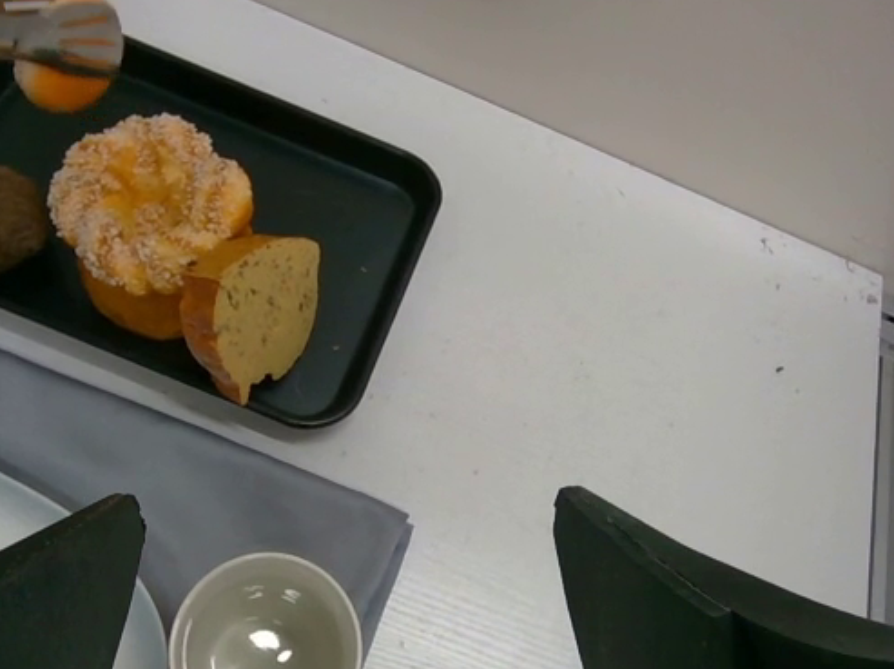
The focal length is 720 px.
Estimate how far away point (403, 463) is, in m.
0.46
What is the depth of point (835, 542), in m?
0.50
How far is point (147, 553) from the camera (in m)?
0.40
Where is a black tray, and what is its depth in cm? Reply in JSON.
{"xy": [334, 185], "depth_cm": 54.0}
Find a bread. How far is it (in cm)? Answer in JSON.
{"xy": [249, 290], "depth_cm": 39.8}
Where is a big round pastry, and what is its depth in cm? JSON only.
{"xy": [144, 198], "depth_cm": 42.7}
